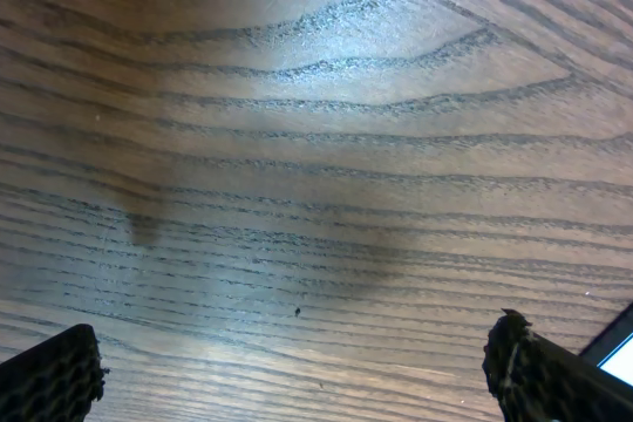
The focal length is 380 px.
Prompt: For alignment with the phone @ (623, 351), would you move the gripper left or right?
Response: right

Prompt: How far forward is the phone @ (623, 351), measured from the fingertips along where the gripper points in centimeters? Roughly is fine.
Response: 5 cm

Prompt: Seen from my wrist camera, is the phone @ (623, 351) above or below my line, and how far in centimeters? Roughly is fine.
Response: 5 cm down

